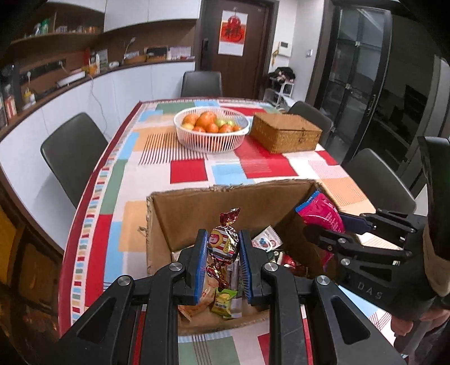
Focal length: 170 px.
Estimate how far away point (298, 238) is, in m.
0.282
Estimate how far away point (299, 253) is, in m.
0.275
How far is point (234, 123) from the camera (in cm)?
61.6
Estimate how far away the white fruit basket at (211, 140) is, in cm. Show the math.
True size ≈ 22.4 cm
Edge pixels: (176, 129), (249, 129)
Size in the image = 249 - 176 = 73 px
Depth = focal length · true size / size in the image = 170 · 22.4 / 73 = 52.2 cm
